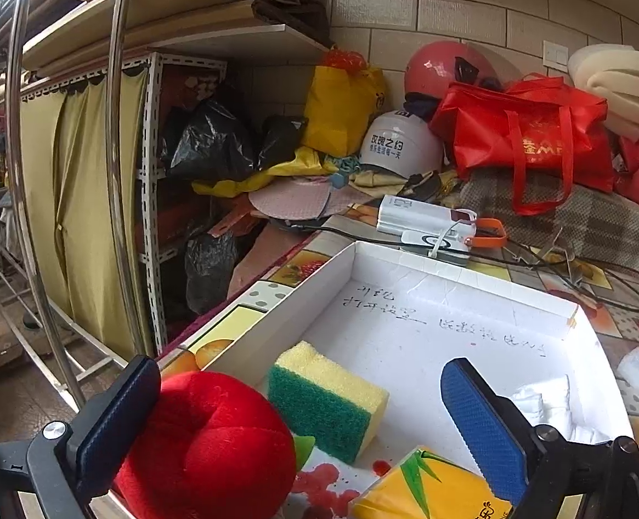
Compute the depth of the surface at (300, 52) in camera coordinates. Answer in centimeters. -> Around 78.3 cm.
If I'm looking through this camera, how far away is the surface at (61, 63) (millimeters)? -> The camera is 700 mm from the surface at (61, 63).
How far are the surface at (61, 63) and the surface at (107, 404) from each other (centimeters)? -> roughly 118.9 cm
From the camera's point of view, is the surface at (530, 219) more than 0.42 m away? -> Yes.
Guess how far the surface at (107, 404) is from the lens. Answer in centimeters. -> Depth: 7.1 cm.
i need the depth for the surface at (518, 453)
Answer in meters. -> It's 0.060 m away.
